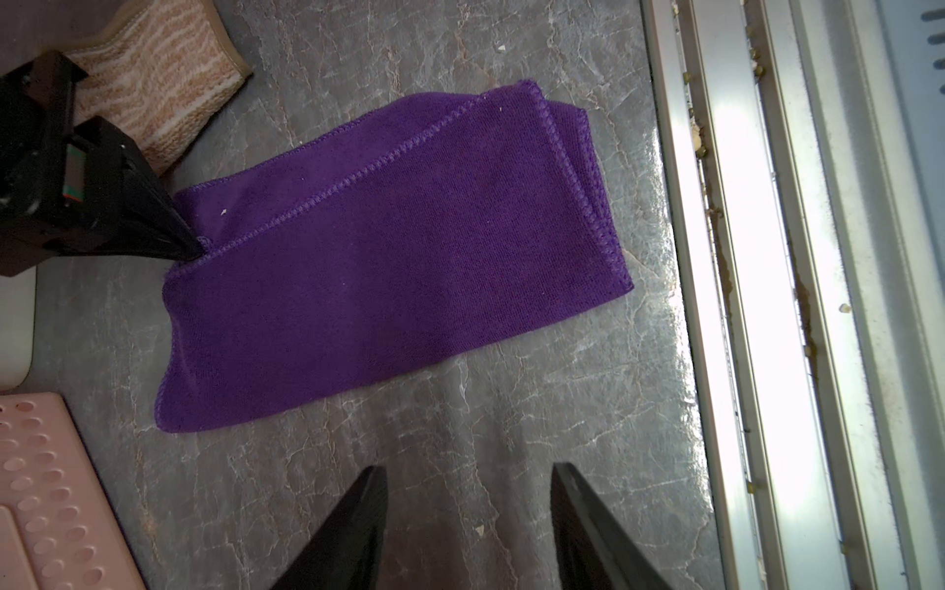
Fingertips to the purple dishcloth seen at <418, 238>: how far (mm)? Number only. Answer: 133
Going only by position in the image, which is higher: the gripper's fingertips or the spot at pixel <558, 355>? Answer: the spot at pixel <558, 355>
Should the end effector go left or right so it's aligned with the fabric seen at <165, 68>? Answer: left
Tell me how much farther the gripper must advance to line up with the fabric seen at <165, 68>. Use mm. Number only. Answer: 227
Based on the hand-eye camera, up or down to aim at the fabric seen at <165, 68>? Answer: up
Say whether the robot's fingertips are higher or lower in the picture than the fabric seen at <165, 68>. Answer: lower
